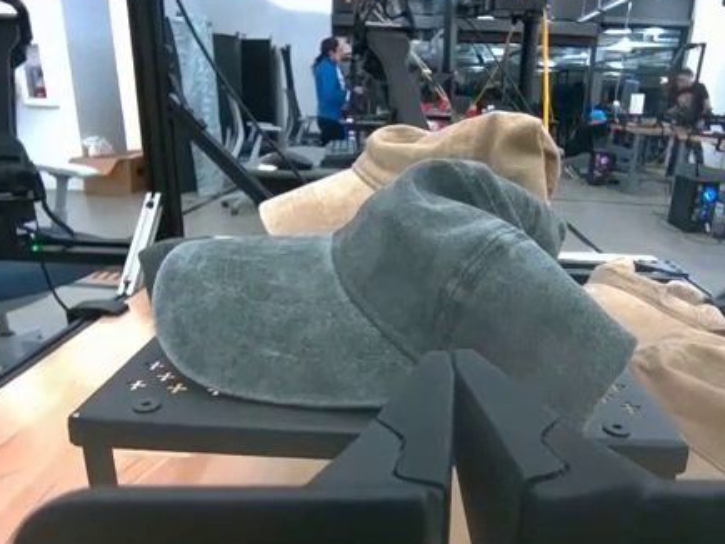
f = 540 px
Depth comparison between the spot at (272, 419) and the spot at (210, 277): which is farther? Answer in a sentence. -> Out of the spot at (272, 419) and the spot at (210, 277), the one further from the camera is the spot at (210, 277).
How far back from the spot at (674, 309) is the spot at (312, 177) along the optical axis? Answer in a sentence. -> How much farther the spot at (312, 177) is than the spot at (674, 309) from the camera: 694 millimeters.
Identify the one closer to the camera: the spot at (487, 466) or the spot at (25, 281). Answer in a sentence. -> Of the spot at (487, 466) and the spot at (25, 281), the camera is closer to the spot at (487, 466).
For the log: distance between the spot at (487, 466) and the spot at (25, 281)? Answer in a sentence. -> The 3D distance between the spot at (487, 466) and the spot at (25, 281) comes to 1878 millimeters.
